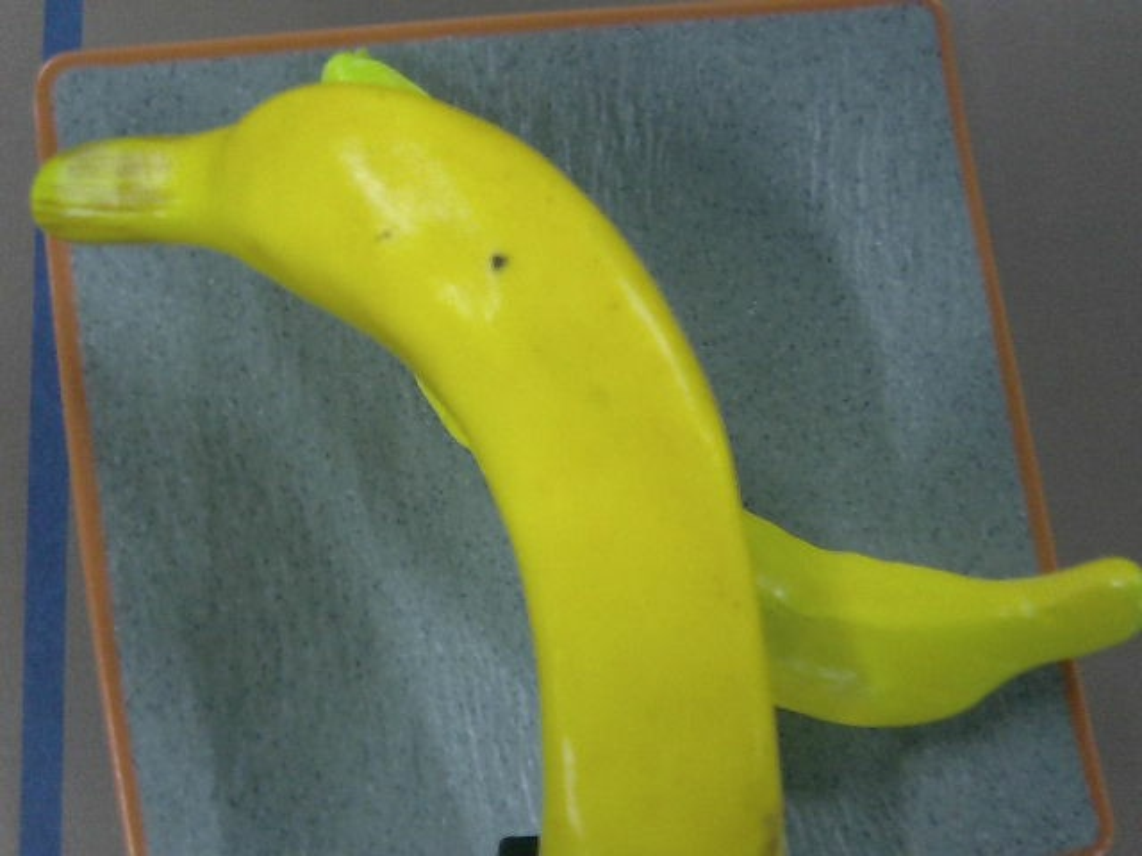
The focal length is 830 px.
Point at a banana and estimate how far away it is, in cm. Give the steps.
Location: (389, 205)
Edges: (243, 120), (780, 791)
Apparent size = √((780 − 243)² + (791 − 120)²) = 859 px
Real size ≈ 13.0 cm
Depth = focal length × real size / apparent size = 830 × 13.0 / 859 = 12.6 cm
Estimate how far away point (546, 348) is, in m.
0.115
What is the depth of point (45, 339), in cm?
22.5
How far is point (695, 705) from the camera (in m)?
0.112
